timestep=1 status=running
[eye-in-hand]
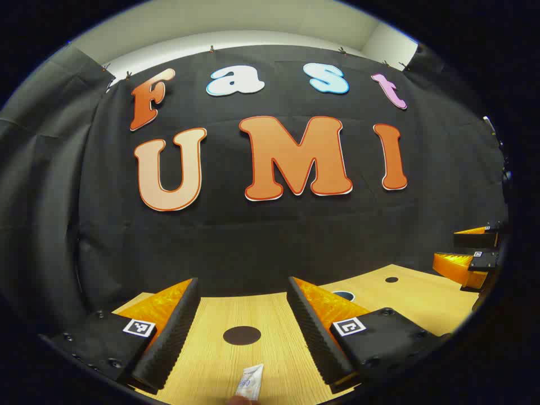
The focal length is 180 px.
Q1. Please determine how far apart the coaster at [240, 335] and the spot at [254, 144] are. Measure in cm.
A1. 62.6 centimeters.

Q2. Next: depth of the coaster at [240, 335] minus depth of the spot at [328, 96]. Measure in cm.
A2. -32.8 centimeters.

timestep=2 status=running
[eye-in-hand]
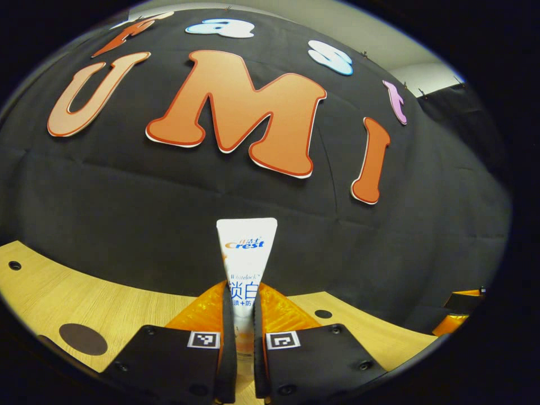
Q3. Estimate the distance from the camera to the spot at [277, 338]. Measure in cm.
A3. 5.7 centimeters.

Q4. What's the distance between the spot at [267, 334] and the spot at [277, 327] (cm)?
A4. 1.4 centimeters.

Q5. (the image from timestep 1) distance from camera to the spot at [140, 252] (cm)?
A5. 49.1 centimeters.

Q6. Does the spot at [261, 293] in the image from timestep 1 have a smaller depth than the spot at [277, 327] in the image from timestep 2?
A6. No.

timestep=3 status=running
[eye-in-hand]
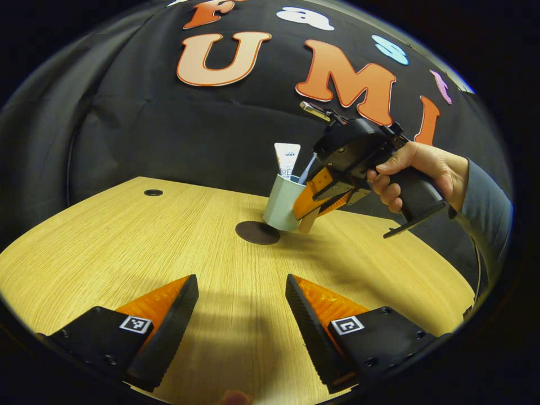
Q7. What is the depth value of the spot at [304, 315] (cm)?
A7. 9.4 centimeters.

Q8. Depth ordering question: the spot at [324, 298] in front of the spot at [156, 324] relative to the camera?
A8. No.

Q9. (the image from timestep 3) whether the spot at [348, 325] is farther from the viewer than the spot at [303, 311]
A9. No.

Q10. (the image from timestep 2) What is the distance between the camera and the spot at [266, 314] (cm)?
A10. 8.3 centimeters.

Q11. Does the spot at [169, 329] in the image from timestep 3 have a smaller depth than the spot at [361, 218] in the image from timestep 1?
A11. Yes.

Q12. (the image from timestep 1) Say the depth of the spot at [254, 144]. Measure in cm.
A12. 56.2 centimeters.

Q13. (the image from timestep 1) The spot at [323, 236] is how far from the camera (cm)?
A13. 59.5 centimeters.

